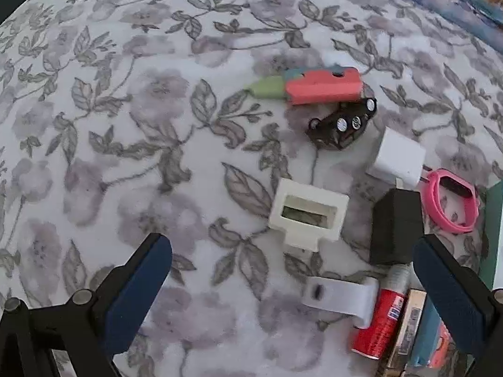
How much distance separates the camera from the black toy car at (x=339, y=129)? 8.5 in
What width must the gripper clear to close on the white holder at (x=308, y=213)? 2.0 in
Quick one: depth of the floral cloth at (x=106, y=121)? 9.1 in
